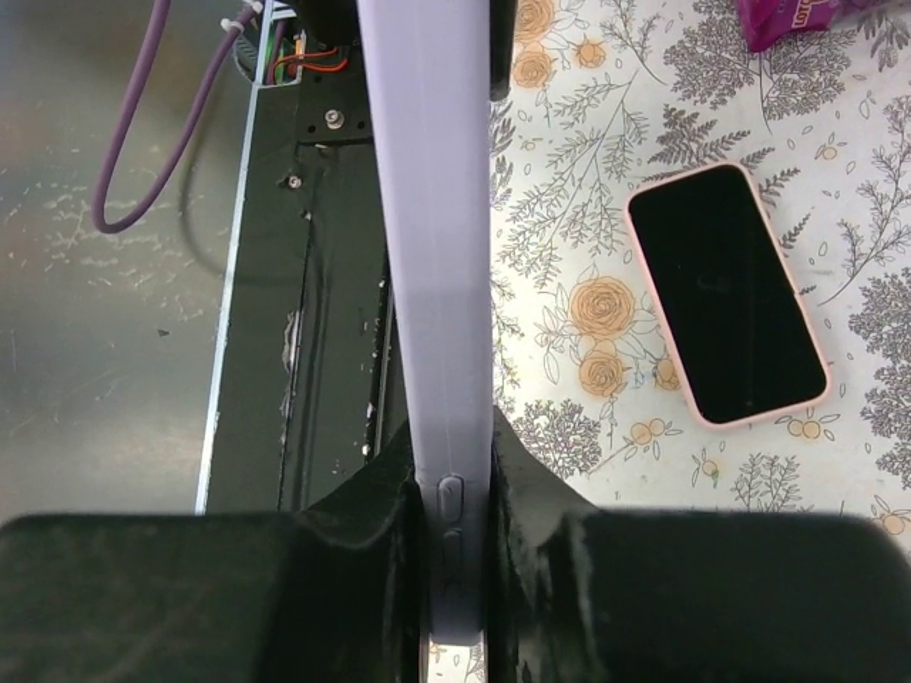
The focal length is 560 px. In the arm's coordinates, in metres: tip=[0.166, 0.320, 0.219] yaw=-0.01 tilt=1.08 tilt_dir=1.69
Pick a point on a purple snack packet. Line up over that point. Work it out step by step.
Purple snack packet: pixel (766, 20)
Spot straight below the gripper: (536, 441)
Error right in the picture ≈ 0.143 m
Error up in the picture ≈ 0.231 m
Picture right, in the arm's axes = (cos(yaw), sin(yaw)) = (cos(-0.01), sin(-0.01)) = (1.000, -0.010)
Picture up, in the arm's axes = (-sin(yaw), cos(yaw)) = (0.010, 1.000)
Move = error right × picture right + error up × picture up = 0.143 × (1.000, -0.010) + 0.231 × (0.010, 1.000) = (0.145, 0.230) m
Goal = tip + move = (0.166, 0.320) + (0.145, 0.230) = (0.311, 0.550) m
Distance to move = √(0.145² + 0.230²) = 0.272 m
Already lined up (within 0.02 m)? 0.272 ≥ 0.02, so no
